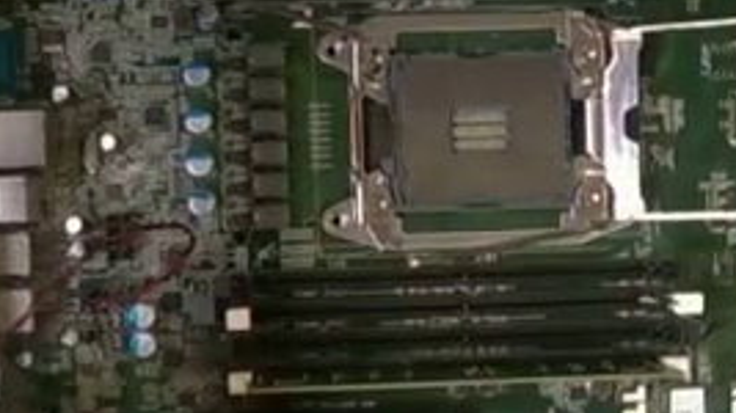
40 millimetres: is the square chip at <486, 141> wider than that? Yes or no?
Yes
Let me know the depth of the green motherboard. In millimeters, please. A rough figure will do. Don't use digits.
Three hundred fifty-six millimetres
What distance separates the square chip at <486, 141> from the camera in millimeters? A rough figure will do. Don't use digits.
Three hundred fifty-four millimetres
